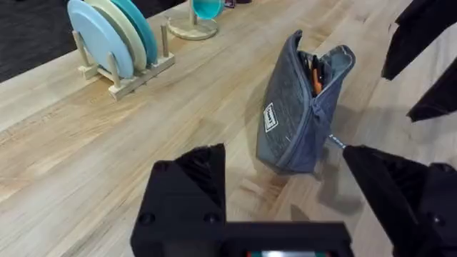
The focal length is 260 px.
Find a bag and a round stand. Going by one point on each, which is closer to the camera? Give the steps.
Bag: at (296, 113), depth ≈ 29.4 cm
Round stand: at (191, 31), depth ≈ 51.0 cm
Depths: 29.4 < 51.0
Answer: bag
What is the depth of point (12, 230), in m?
0.252
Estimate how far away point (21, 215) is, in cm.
26.2
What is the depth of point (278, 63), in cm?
36.7
